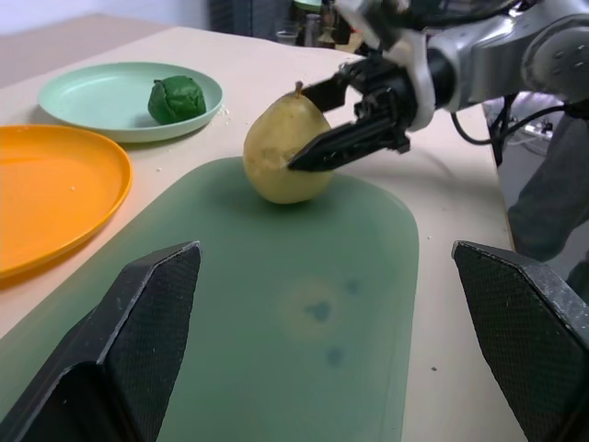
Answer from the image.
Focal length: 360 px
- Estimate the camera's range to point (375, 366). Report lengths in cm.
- 19.8 cm
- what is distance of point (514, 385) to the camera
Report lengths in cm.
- 7.5 cm
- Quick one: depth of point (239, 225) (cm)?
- 27.7 cm
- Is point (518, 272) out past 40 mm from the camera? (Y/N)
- Y
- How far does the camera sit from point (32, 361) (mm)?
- 185 mm
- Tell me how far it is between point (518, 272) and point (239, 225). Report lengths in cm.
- 22.2 cm
